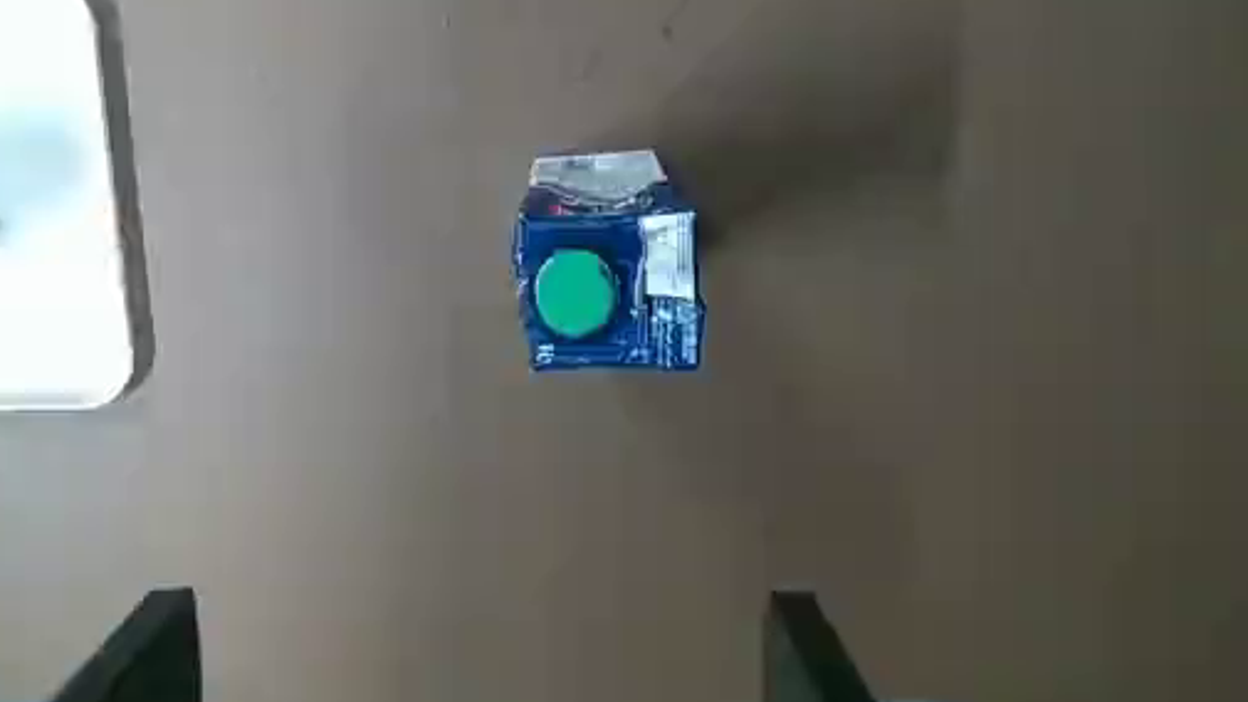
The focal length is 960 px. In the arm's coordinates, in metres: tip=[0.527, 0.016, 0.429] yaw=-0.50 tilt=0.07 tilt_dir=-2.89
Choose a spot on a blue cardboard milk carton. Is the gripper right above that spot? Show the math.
Blue cardboard milk carton: at (601, 245)
Spot straight below the gripper: (553, 306)
Error right in the picture ~ 0.020 m
Error up in the picture ~ 0.024 m
Picture right, in the arm's axes = (cos(yaw), sin(yaw)) = (cos(-0.50), sin(-0.50)) = (0.878, -0.479)
Picture up, in the arm's axes = (-sin(yaw), cos(yaw)) = (0.479, 0.878)
Move = error right * picture right + error up * picture up = 0.020 * (0.878, -0.479) + 0.024 * (0.479, 0.878) = (0.029, 0.011) m
Goal = tip + move = (0.527, 0.016) + (0.029, 0.011) = (0.556, 0.027) m
Distance to move = sqrt(0.029**2 + 0.011**2) = 0.031 m
Lined up (within 0.02 m)? 0.031 >= 0.02, so no
